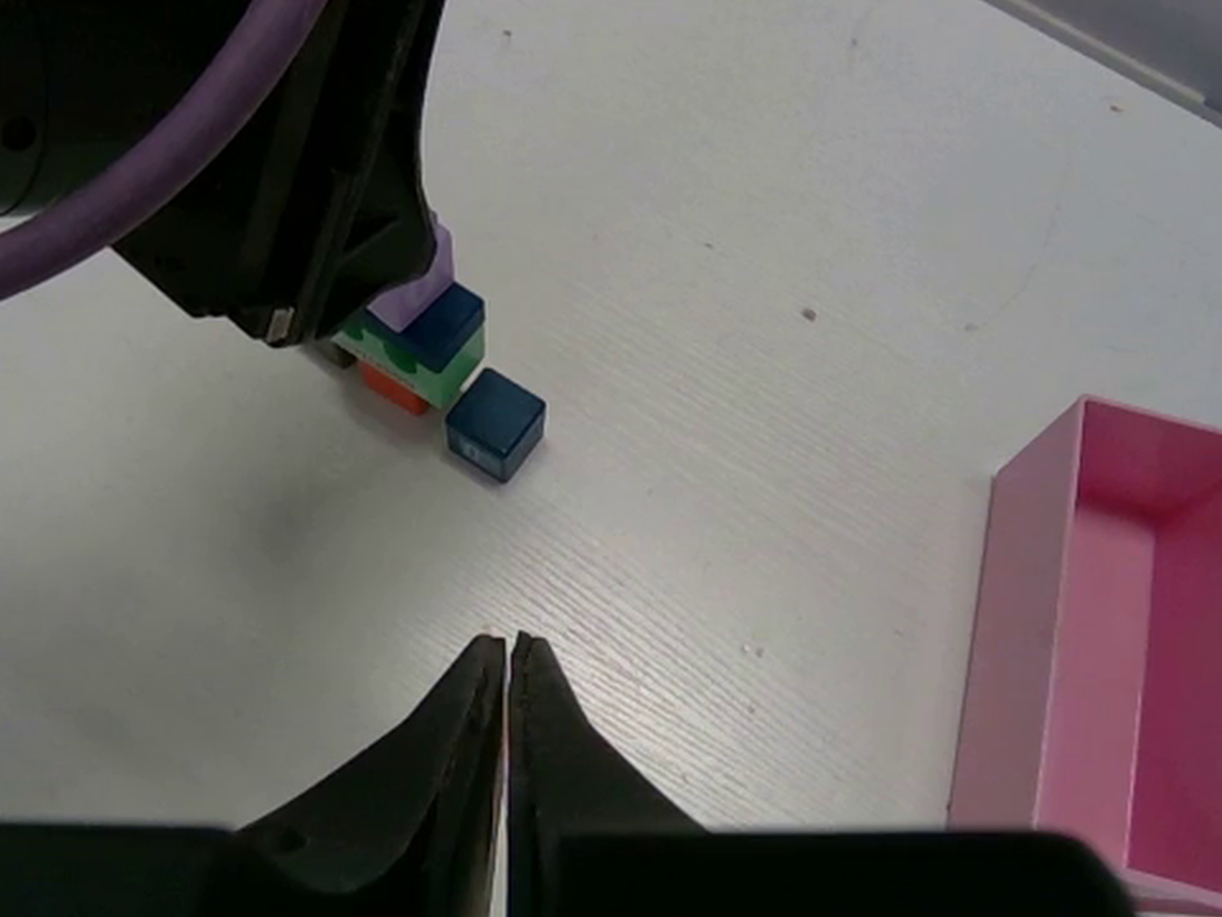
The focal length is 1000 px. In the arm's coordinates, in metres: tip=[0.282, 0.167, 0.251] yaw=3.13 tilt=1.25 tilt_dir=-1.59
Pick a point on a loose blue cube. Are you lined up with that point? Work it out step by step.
Loose blue cube: pixel (496, 420)
Where the gripper would land if lowered vertically: (514, 819)
Error right in the image ≈ -0.010 m
Error up in the image ≈ 0.150 m
Image right, in the arm's axes = (cos(yaw), sin(yaw)) = (cos(3.13), sin(3.13)) = (-1.000, 0.012)
Image up, in the arm's axes = (-sin(yaw), cos(yaw)) = (-0.012, -1.000)
Move = error right * image right + error up * image up = -0.010 * (-1.000, 0.012) + 0.150 * (-0.012, -1.000) = (0.008, -0.150) m
Goal = tip + move = (0.282, 0.167) + (0.008, -0.150) = (0.290, 0.017) m
Length of the move = sqrt(0.008^2 + (-0.150)^2) = 0.150 m
Lined up (within 0.02 m)? 0.150 >= 0.02, so no
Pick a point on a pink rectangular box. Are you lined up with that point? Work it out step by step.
Pink rectangular box: pixel (1124, 651)
Where the gripper would land if lowered vertically: (514, 819)
Error right in the image ≈ 0.245 m
Error up in the image ≈ 0.067 m
Image right, in the arm's axes = (cos(yaw), sin(yaw)) = (cos(3.13), sin(3.13)) = (-1.000, 0.012)
Image up, in the arm's axes = (-sin(yaw), cos(yaw)) = (-0.012, -1.000)
Move = error right * image right + error up * image up = 0.245 * (-1.000, 0.012) + 0.067 * (-0.012, -1.000) = (-0.246, -0.064) m
Goal = tip + move = (0.282, 0.167) + (-0.246, -0.064) = (0.036, 0.103) m
Length of the move = sqrt((-0.246)^2 + (-0.064)^2) = 0.254 m
Lined up (within 0.02 m)? 0.254 >= 0.02, so no
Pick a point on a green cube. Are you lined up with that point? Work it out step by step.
Green cube: pixel (405, 354)
Where the gripper would land if lowered vertically: (514, 819)
Error right in the image ≈ -0.043 m
Error up in the image ≈ 0.160 m
Image right, in the arm's axes = (cos(yaw), sin(yaw)) = (cos(3.13), sin(3.13)) = (-1.000, 0.012)
Image up, in the arm's axes = (-sin(yaw), cos(yaw)) = (-0.012, -1.000)
Move = error right * image right + error up * image up = -0.043 * (-1.000, 0.012) + 0.160 * (-0.012, -1.000) = (0.041, -0.161) m
Goal = tip + move = (0.282, 0.167) + (0.041, -0.161) = (0.323, 0.006) m
Length of the move = sqrt(0.041^2 + (-0.161)^2) = 0.166 m
Lined up (within 0.02 m)? 0.166 >= 0.02, so no
